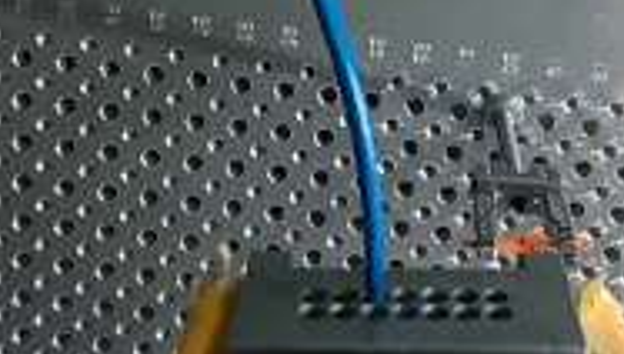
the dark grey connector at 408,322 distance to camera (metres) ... 0.118
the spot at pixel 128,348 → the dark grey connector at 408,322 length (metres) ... 0.409
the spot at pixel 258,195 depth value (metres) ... 0.478
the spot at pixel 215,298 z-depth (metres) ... 0.132
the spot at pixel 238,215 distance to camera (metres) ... 0.482
